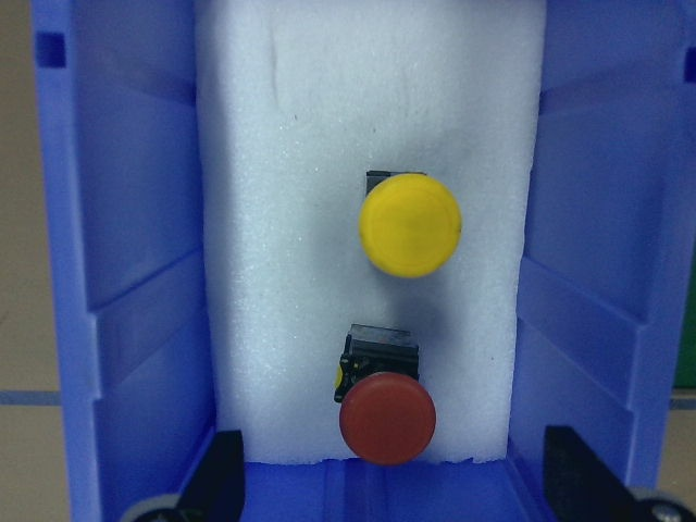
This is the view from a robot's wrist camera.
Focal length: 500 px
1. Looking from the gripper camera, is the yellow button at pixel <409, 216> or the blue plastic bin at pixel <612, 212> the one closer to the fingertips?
The yellow button.
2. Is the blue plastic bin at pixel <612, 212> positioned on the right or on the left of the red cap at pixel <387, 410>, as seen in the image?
Right.
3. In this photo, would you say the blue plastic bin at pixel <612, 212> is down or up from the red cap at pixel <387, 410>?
Up.
